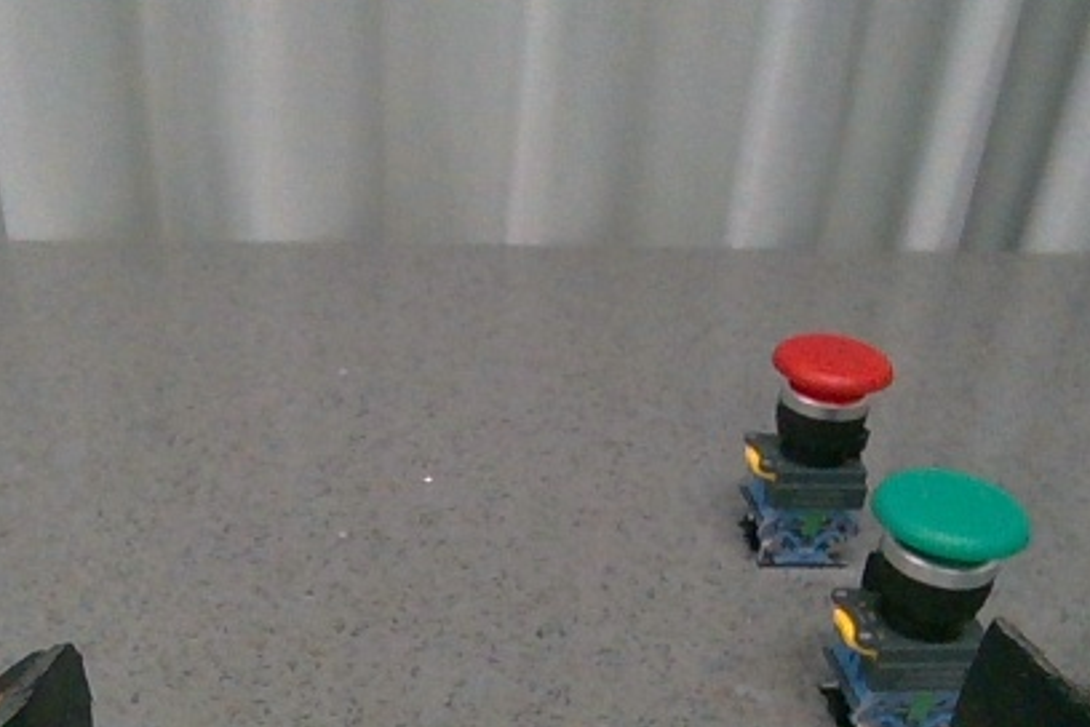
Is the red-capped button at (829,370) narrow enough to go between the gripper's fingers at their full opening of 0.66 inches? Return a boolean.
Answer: false
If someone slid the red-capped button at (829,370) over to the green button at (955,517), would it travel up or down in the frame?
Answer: down
